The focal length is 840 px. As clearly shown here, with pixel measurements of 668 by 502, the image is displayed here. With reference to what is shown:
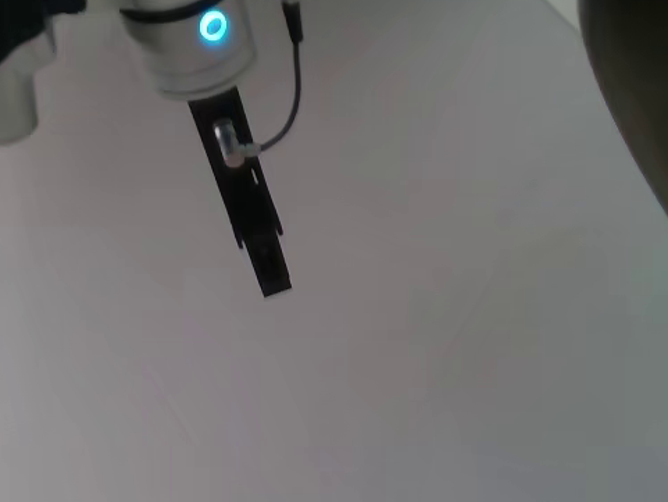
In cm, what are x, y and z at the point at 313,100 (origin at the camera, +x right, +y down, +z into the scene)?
(-1.4, -10.1, 56.9)

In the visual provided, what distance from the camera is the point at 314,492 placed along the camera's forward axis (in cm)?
48.9

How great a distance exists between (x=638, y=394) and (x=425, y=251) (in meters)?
0.144

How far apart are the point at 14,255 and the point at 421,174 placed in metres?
0.280

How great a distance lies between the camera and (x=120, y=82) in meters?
0.596

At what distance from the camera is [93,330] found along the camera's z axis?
541 millimetres

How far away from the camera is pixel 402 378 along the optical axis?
19.70 inches

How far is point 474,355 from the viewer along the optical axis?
500 mm

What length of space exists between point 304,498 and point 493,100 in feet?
0.899

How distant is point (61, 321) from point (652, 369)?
362 mm

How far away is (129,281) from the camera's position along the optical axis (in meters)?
0.545

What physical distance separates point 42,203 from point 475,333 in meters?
0.306

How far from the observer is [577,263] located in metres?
0.512

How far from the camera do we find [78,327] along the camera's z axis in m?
0.544

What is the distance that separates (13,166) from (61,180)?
0.129ft

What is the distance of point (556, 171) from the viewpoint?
531 millimetres

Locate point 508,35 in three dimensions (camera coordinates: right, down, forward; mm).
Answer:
(114, -141, 561)

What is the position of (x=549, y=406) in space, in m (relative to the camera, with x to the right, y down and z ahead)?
(0.122, 0.089, 0.488)
